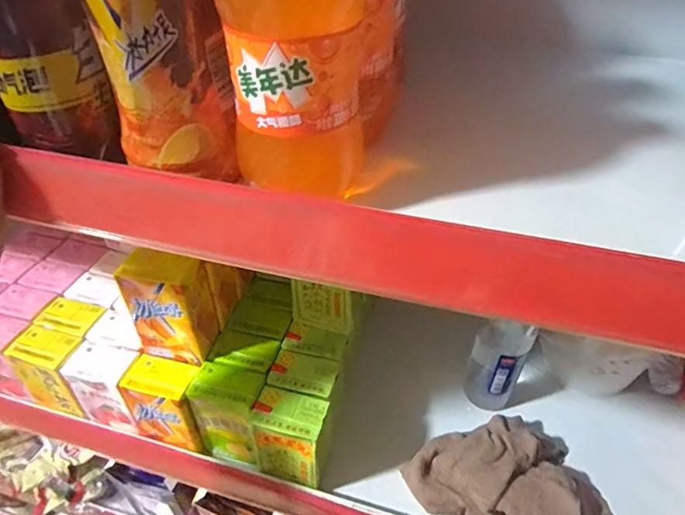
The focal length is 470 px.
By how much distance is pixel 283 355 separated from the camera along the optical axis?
47.1 centimetres

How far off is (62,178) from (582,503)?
1.618 feet

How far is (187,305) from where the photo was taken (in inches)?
16.51

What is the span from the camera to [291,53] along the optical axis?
18.1 cm

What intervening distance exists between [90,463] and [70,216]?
579 mm

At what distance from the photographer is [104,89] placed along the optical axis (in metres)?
0.241

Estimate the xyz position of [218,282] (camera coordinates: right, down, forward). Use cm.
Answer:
(-12.4, 2.5, 46.9)

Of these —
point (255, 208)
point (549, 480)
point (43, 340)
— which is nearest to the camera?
point (255, 208)

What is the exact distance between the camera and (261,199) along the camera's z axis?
21.9 centimetres

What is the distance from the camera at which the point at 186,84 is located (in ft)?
0.700

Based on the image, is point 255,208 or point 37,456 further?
point 37,456

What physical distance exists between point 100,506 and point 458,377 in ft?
1.984

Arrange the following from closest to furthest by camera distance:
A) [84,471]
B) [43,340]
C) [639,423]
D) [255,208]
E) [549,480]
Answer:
[255,208]
[549,480]
[43,340]
[639,423]
[84,471]

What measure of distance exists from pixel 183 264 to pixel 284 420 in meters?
0.164

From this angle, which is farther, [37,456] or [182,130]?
[37,456]

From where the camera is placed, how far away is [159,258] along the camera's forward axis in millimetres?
410

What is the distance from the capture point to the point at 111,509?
2.427 ft

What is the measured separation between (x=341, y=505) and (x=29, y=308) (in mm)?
392

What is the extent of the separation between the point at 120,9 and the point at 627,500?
0.647 m

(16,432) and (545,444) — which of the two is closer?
(545,444)

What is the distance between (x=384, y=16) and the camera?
0.236 meters

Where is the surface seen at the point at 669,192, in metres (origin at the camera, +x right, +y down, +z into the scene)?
(0.173, -0.034, 0.248)

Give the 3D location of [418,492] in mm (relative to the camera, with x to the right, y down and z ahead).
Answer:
(73, 225, 452)
